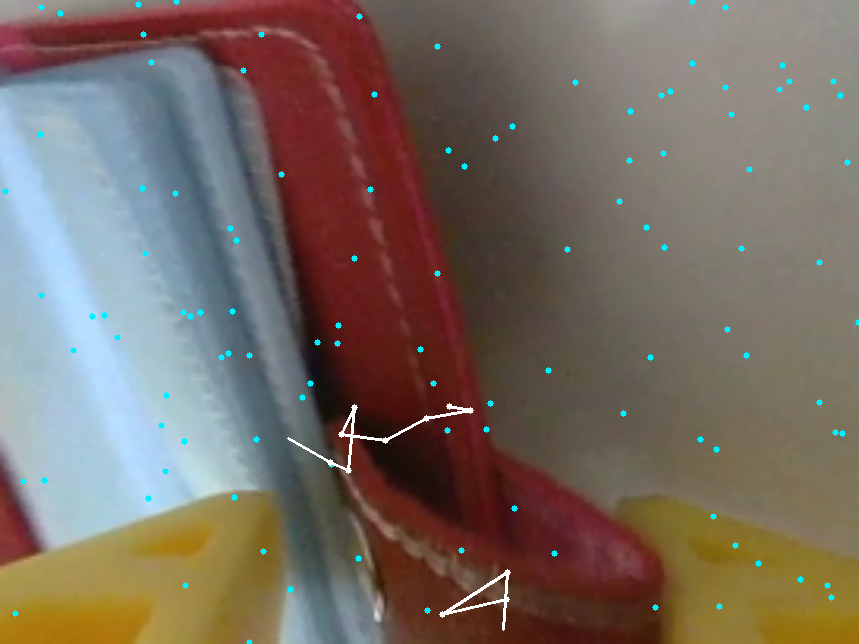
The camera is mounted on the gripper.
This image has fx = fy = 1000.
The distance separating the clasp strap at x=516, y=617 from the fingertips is twenty-two millimetres.
